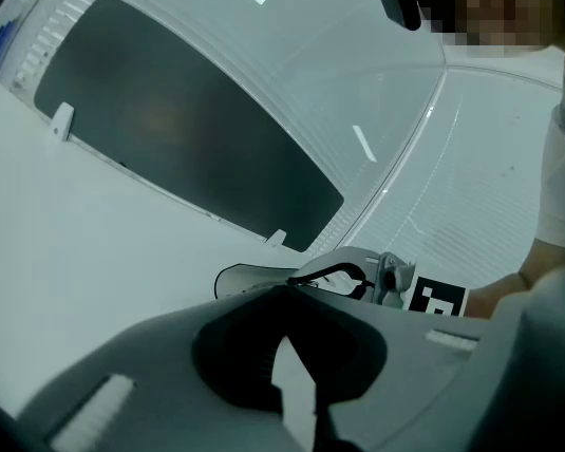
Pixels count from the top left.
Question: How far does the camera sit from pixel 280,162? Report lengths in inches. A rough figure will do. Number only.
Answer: 13

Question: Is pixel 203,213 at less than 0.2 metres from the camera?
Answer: no

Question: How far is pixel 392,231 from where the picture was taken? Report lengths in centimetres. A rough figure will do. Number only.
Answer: 60

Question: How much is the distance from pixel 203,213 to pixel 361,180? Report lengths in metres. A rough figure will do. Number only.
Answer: 0.60

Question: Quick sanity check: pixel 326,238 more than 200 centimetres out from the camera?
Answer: no

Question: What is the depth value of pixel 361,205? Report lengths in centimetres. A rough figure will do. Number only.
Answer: 68

